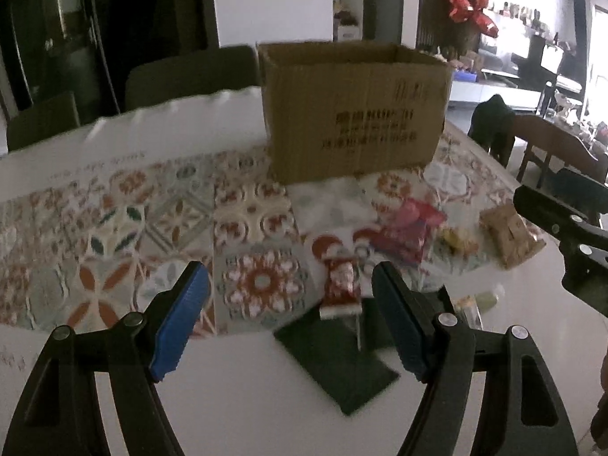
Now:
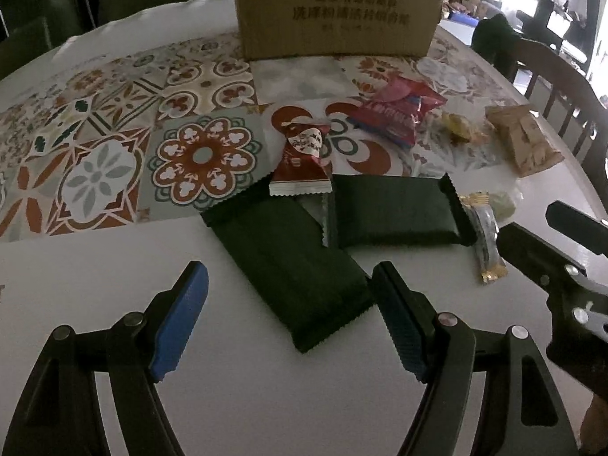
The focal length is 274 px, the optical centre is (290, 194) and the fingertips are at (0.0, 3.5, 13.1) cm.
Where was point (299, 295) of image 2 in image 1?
[344, 382]
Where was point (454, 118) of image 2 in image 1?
[452, 233]
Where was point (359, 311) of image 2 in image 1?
[383, 389]
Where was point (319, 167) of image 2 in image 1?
[353, 297]
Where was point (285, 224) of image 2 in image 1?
[332, 337]
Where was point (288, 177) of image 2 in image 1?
[331, 303]
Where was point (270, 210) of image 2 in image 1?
[320, 327]
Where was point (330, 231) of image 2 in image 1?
[362, 340]
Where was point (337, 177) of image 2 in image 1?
[365, 299]
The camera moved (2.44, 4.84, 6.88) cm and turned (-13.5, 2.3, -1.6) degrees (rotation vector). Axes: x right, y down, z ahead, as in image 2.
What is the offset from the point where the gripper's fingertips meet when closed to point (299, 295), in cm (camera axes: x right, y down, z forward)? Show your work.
Same point in image 1: (344, 382)
Lens distortion: too large to triangulate
Depth ≈ 12.1 cm
Right of the camera ≈ 0.4 cm
Down from the camera ≈ 4.7 cm
Offset = (right, down, depth) - fingertips = (0.4, 4.7, 12.1) - (0.0, 3.5, 13.1) = (0.4, 1.2, -1.0) cm
Between the fingers? yes
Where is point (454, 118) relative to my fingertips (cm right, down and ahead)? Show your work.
Same point in image 1: (452, 233)
Lens distortion: too large to triangulate
Depth ≈ 19.2 cm
Right of the camera ≈ 13.7 cm
Down from the camera ≈ -6.4 cm
Offset = (right, down, depth) - fingertips = (13.7, -6.4, 19.2) - (0.0, 3.5, 13.1) = (13.7, -9.9, 6.1) cm
Between the fingers? no
